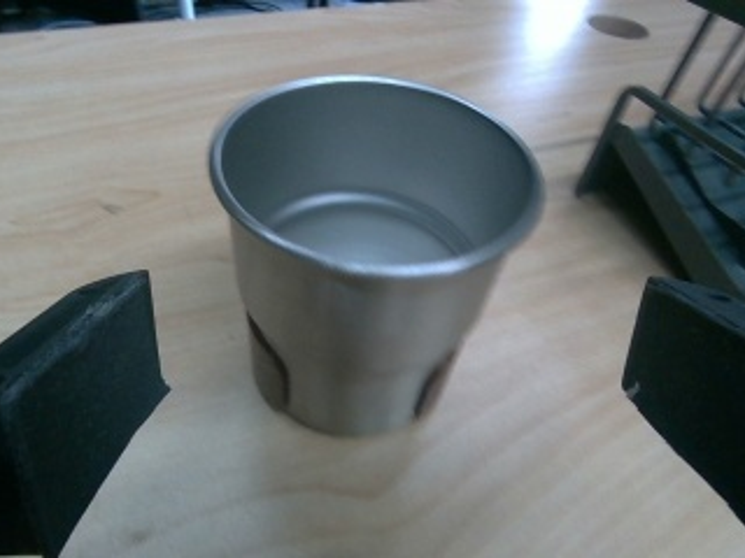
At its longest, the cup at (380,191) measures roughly 10.2 centimeters.
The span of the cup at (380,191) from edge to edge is 7.2 centimeters.
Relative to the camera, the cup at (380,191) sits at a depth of 16.7 centimeters.
